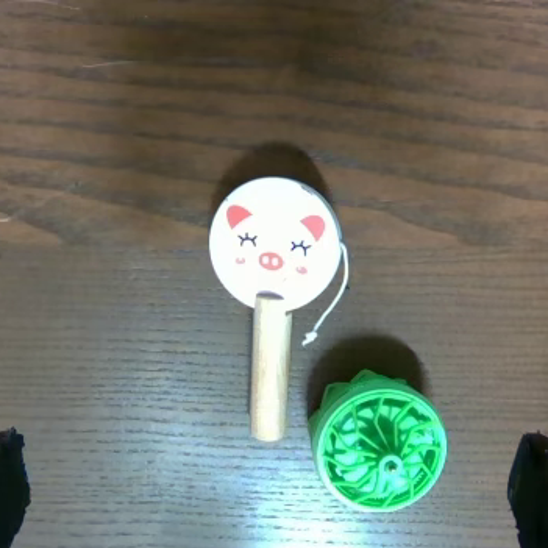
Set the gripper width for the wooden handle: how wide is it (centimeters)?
1.5 cm
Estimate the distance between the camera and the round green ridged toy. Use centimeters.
19.1 cm
